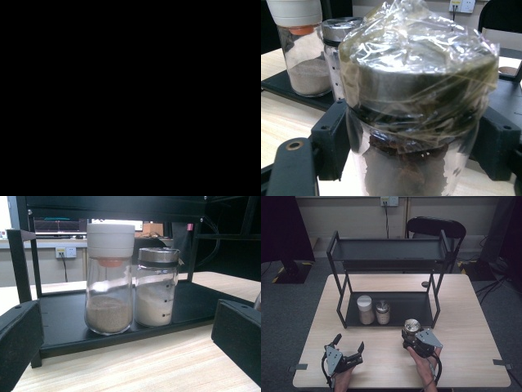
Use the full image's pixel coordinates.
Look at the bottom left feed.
Operator: Please tell me how long the white-capped jar at x=109, y=278 is.
Robot: 149 mm.
Operator: How wide must the gripper open to fit around the white-capped jar at x=109, y=278?
Robot: 64 mm.
